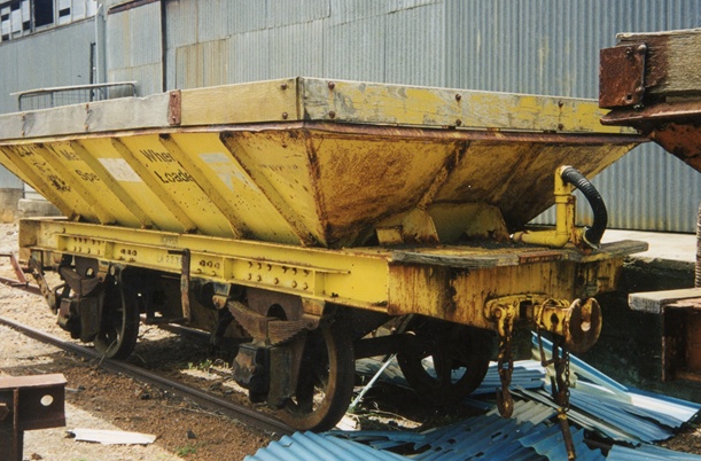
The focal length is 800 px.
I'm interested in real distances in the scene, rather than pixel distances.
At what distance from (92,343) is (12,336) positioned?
135cm

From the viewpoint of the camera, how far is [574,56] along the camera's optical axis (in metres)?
9.65

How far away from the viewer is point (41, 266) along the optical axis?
9.02 m

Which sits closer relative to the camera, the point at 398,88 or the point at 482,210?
the point at 398,88

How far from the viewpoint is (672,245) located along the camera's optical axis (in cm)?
767

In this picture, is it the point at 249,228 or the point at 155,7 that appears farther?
the point at 155,7

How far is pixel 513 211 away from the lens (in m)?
6.30

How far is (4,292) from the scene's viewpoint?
1288 cm

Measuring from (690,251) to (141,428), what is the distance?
4956mm

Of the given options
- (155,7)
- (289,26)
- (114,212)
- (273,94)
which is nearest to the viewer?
(273,94)

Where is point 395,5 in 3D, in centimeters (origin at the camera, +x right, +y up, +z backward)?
(68, 341, -1200)

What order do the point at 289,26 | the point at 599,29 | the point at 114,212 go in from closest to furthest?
the point at 114,212, the point at 599,29, the point at 289,26

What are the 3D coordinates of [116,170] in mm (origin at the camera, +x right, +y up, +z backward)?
(-2044, 527, -6977)

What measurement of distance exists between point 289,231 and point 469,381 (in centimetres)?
219

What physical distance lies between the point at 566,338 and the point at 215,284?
2.83 meters

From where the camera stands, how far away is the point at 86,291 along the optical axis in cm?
824

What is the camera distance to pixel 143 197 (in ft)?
22.8

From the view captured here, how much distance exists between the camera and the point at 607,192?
31.0ft

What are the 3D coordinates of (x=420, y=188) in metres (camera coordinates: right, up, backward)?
(0.47, 0.28, -5.33)

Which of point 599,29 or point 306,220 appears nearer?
point 306,220

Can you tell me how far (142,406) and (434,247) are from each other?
308cm

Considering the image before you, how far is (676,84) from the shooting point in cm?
277

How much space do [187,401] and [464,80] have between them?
6147 millimetres
